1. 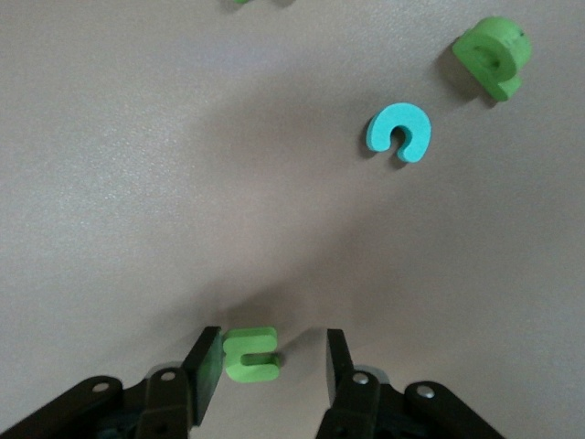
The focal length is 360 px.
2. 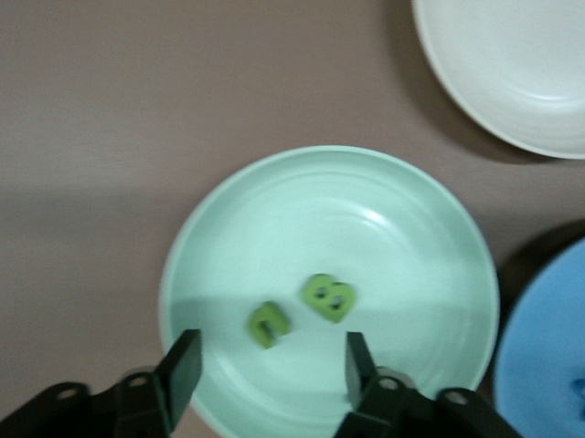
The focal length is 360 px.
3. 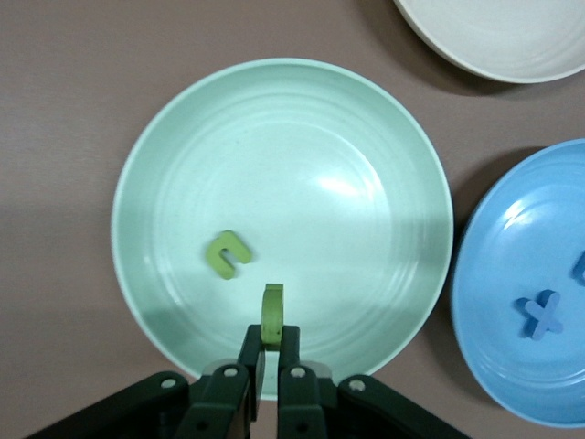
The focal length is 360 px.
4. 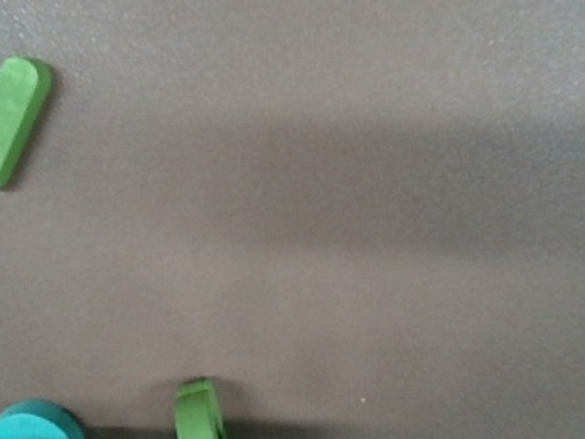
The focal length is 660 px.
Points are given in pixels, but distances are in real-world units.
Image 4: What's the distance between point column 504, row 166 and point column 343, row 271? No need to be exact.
2 in

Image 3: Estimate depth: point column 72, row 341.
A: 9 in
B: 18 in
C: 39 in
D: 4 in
A: 9 in

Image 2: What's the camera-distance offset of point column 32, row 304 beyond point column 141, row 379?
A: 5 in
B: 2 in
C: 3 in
A: 5 in

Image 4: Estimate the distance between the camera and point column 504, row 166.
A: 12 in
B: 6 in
B: 6 in

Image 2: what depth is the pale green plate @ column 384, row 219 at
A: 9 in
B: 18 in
A: 9 in

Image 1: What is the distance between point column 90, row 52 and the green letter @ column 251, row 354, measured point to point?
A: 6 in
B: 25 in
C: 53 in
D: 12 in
A: 6 in

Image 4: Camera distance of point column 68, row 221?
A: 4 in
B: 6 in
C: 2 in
B: 6 in

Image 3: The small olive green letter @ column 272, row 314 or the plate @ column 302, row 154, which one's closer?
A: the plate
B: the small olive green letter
B: the small olive green letter

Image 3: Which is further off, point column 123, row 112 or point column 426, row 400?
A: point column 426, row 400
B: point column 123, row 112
A: point column 426, row 400

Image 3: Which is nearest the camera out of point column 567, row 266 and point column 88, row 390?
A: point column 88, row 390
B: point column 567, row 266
A: point column 88, row 390

